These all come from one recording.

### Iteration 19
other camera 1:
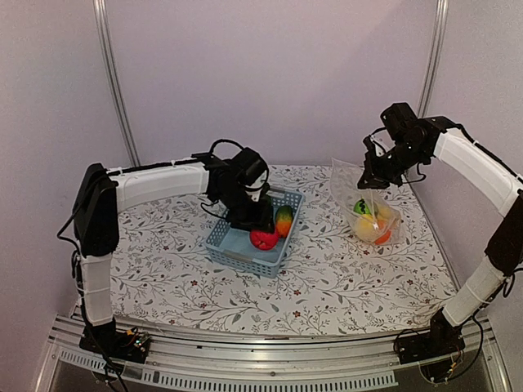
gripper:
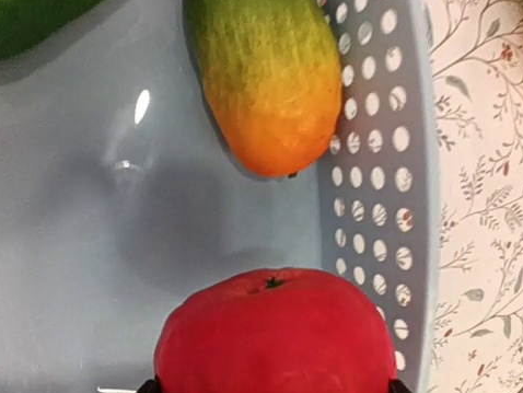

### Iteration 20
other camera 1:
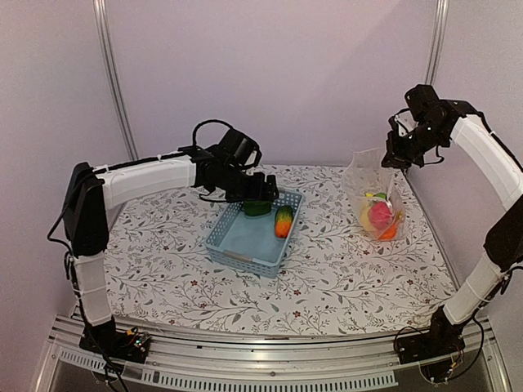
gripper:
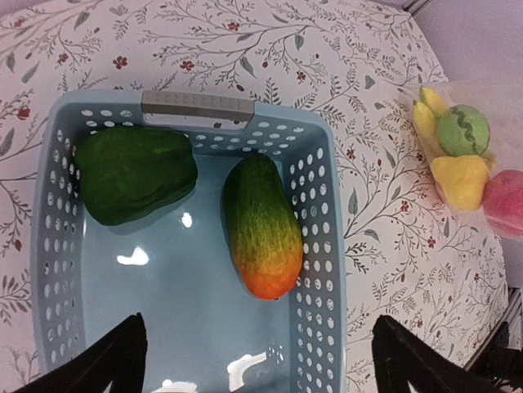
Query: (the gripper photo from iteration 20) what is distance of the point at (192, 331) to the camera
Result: 8.7 inches
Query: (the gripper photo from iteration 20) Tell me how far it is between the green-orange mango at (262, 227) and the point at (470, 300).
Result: 16.4 inches

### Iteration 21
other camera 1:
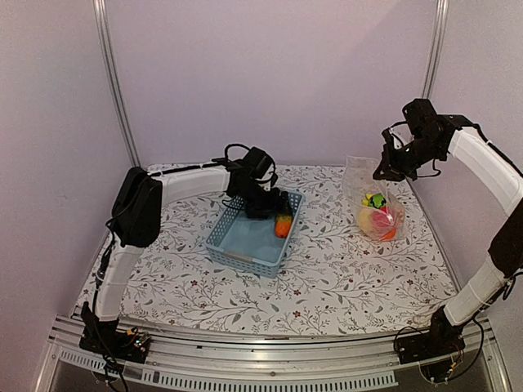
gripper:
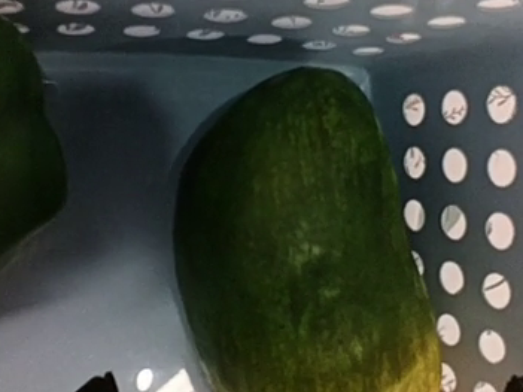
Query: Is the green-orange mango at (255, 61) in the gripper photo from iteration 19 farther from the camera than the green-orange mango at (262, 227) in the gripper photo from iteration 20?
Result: no
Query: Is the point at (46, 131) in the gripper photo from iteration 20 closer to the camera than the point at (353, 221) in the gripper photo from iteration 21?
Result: no
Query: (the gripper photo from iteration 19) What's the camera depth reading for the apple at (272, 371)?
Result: 2.9 inches
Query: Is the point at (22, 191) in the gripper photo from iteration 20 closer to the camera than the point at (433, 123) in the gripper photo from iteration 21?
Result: no
